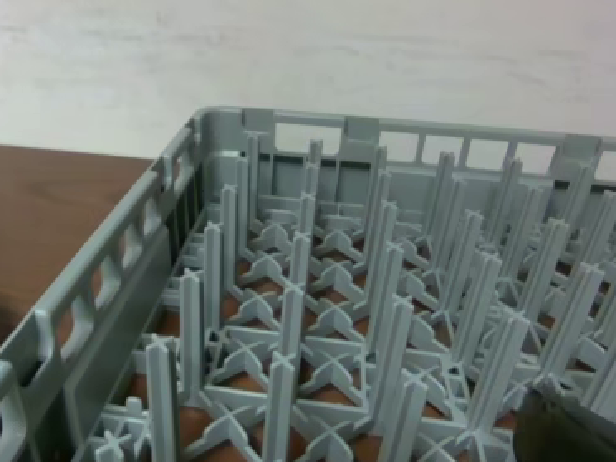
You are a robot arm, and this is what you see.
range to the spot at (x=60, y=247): 44.2 centimeters
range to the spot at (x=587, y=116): 57.7 centimeters
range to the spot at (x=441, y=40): 55.0 centimeters
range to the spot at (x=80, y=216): 49.5 centimeters
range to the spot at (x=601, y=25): 53.9 centimeters
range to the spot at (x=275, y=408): 25.3 centimeters
